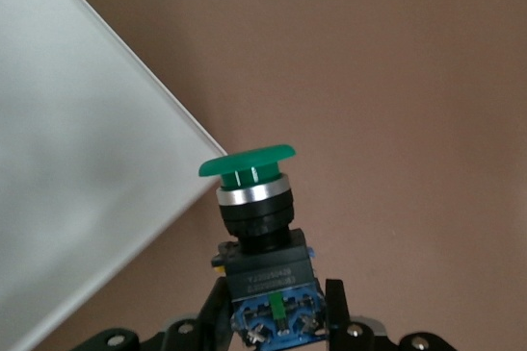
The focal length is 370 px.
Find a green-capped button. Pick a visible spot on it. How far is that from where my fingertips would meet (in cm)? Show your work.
Where the fingertips would meet: at (282, 301), depth: about 16.4 cm
Green-capped button: at (250, 168), depth: about 13.7 cm
Forward = object depth - fingertip depth = 13.7 - 16.4 = -2.7 cm
Right of the fingertips: about -1.0 cm
Down from the fingertips: about -5.9 cm
Straight-line distance = sqrt(forward^2 + right^2 + down^2) = sqrt((-2.7)^2 + (-1.0)^2 + (-5.9)^2) = 6.6 cm
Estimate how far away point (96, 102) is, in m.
0.25
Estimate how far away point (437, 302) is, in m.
0.37
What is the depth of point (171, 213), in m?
0.25
